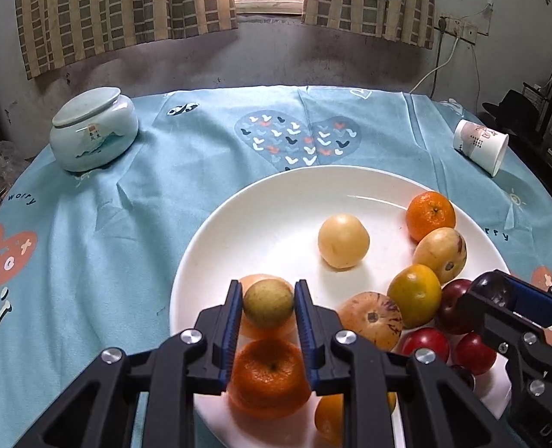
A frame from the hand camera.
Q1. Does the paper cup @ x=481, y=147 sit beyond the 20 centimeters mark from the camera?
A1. yes

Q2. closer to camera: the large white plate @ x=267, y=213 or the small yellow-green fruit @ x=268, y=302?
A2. the small yellow-green fruit

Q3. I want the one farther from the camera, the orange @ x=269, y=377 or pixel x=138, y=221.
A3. pixel x=138, y=221

